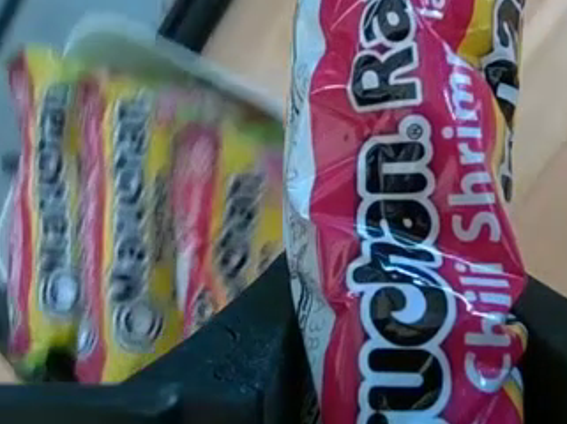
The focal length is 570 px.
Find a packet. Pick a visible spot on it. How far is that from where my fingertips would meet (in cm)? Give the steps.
Where the fingertips would meet: at (383, 268), depth ~ 11.0 cm
Packet: at (45, 271), depth ~ 23.1 cm
Ahead = object depth - fingertip depth = 23.1 - 11.0 = 12.1 cm
Right of the fingertips ~ -12.6 cm
Down from the fingertips ~ 2.3 cm
Straight-line distance = sqrt(ahead**2 + right**2 + down**2) = sqrt(12.1**2 + (-12.6)**2 + 2.3**2) = 17.6 cm
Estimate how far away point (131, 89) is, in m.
0.23
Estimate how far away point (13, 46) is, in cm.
153.3
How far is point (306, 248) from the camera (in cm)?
7.1
